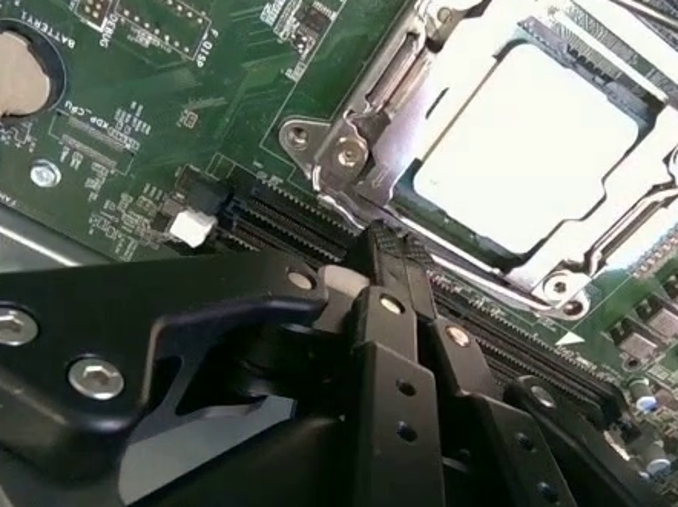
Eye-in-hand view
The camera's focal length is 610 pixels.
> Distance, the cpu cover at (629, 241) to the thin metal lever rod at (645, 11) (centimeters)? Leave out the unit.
5.7
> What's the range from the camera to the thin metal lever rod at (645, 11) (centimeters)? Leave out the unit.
13.5
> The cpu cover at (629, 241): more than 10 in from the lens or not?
no
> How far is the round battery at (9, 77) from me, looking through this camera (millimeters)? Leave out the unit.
146
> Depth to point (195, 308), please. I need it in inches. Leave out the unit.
3.5
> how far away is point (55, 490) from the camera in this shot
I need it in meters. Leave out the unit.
0.066
